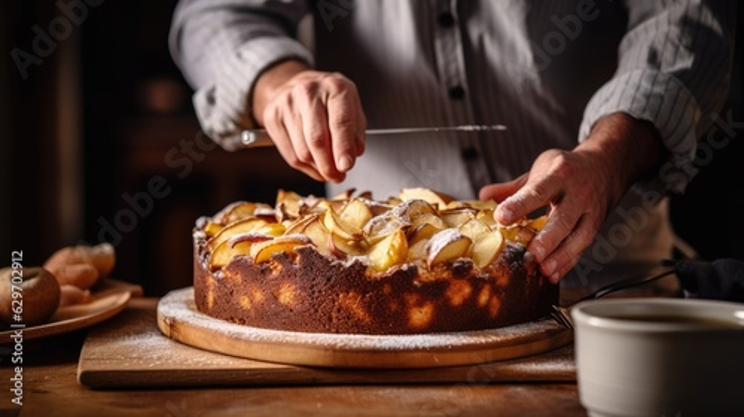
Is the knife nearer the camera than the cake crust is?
Nope.
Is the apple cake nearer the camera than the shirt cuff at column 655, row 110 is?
Yep.
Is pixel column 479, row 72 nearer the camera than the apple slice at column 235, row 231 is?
Nope.
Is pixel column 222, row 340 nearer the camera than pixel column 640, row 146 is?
Yep.
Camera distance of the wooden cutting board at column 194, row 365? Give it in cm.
Around 98.5 cm.
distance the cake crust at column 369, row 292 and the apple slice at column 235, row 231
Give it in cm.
Around 14.3 cm.
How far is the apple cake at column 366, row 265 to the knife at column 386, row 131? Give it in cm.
Around 20.3 cm.
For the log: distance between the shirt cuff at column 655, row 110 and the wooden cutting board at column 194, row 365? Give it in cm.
Around 48.1 cm.
